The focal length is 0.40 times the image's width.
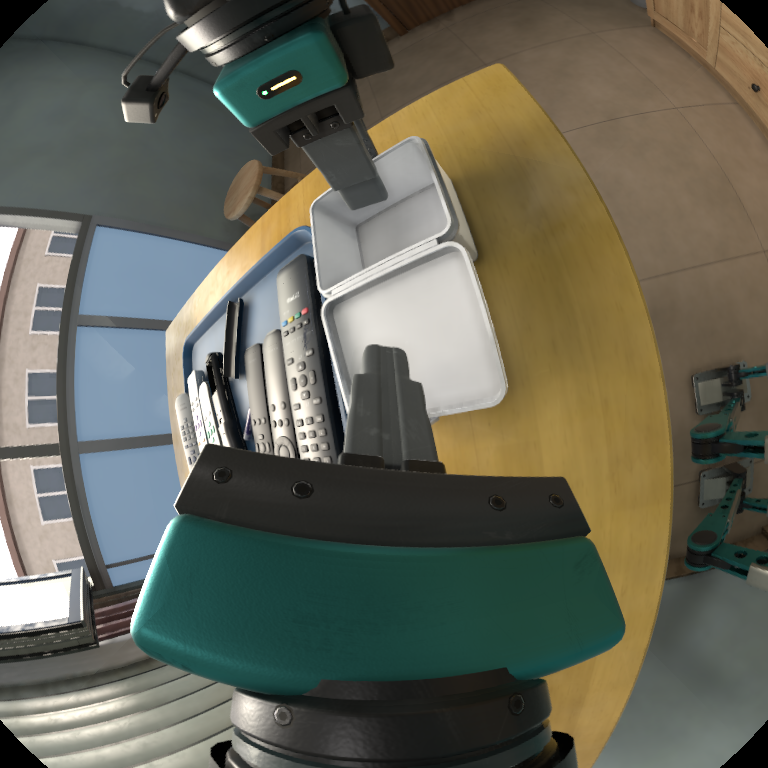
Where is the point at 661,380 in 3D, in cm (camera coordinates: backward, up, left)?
(-12.4, 0.2, -15.7)

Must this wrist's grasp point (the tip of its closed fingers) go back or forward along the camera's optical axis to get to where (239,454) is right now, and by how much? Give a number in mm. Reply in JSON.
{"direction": "back", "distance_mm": 91}

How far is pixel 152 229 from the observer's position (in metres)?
0.903

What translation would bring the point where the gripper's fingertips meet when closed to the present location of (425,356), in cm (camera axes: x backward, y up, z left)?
(-2.2, 0.9, -2.5)

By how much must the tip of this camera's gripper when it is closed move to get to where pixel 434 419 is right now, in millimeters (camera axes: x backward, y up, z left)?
(-15, -26, -29)

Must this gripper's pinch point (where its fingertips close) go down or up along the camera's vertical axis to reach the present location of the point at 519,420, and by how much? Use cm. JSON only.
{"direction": "down", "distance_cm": 2.9}

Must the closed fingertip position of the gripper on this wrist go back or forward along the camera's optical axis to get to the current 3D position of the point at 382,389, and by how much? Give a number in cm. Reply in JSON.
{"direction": "back", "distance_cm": 4.0}

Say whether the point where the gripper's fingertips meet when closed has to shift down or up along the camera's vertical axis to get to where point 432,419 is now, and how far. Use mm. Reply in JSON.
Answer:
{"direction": "down", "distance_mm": 27}

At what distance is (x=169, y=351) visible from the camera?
59.2 centimetres

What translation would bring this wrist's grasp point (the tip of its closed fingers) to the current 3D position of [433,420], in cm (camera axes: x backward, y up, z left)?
(-1.3, -2.7, -2.8)

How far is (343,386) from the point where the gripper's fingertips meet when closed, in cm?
5.7

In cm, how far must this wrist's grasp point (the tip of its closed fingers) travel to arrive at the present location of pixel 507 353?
8.4

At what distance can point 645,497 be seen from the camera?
12.7cm

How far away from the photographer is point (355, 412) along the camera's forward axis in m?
0.099

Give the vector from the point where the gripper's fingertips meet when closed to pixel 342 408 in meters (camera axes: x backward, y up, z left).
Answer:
(-0.084, -0.026, 0.031)

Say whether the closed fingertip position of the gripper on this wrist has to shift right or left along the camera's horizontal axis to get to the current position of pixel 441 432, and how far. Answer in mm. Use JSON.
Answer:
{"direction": "right", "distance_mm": 41}

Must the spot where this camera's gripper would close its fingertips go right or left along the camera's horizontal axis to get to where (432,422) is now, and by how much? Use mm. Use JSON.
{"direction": "right", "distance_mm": 28}
